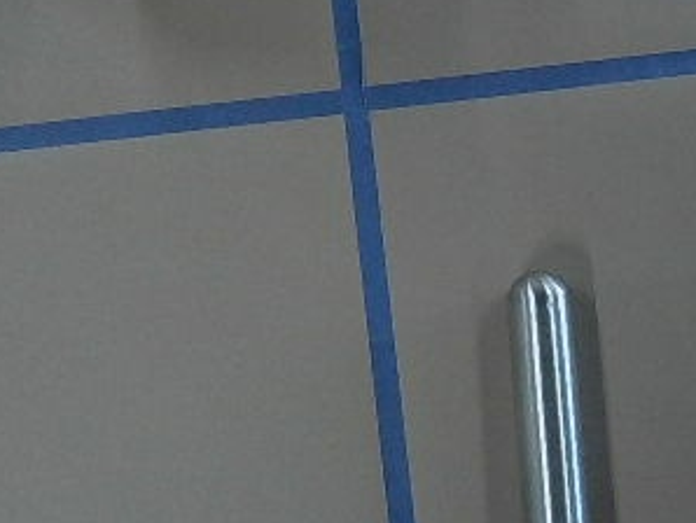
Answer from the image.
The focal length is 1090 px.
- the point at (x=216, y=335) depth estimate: 42.7 centimeters.
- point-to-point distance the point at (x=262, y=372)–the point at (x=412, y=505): 7.6 centimeters.
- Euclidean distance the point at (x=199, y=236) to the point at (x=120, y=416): 7.4 centimeters.
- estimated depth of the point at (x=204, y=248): 42.6 centimeters.
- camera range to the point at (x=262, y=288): 42.5 centimeters.
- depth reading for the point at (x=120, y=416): 43.0 centimeters.
